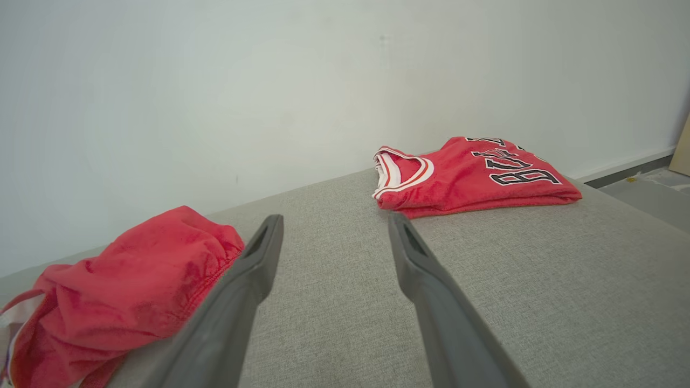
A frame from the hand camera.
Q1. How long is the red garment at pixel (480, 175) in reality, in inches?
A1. 8

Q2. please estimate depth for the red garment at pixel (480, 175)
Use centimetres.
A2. 30

